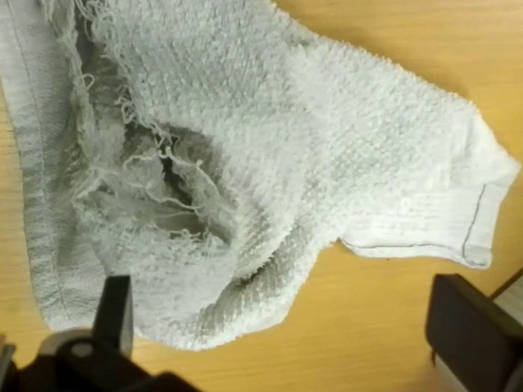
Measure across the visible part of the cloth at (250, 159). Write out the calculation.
Actual size ≈ 26.4 cm
Edges: (20, 159), (512, 159)
Size in pixels = 512 − 20 = 492 px
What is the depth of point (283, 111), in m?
0.232
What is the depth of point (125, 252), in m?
0.227
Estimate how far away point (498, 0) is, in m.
0.287
